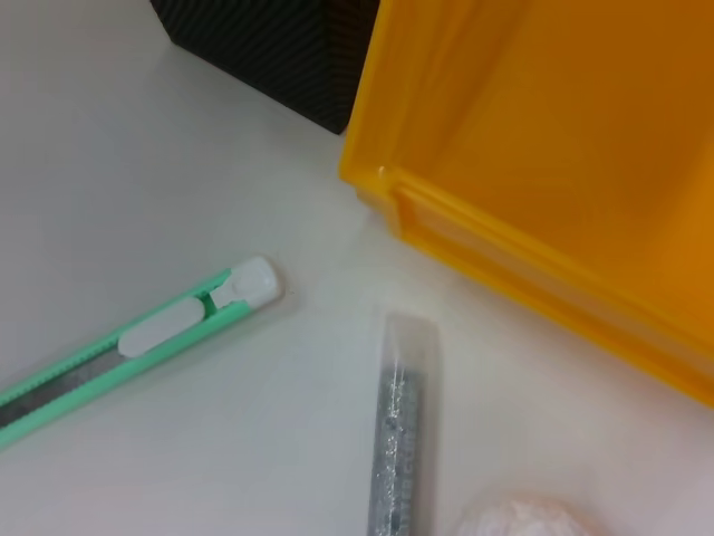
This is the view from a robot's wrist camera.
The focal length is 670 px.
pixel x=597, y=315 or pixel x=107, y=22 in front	pixel x=597, y=315
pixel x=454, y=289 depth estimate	224 millimeters
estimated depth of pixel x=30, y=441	216 millimeters
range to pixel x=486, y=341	220 millimeters
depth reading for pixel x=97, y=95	240 millimeters
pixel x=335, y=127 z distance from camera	230 millimeters
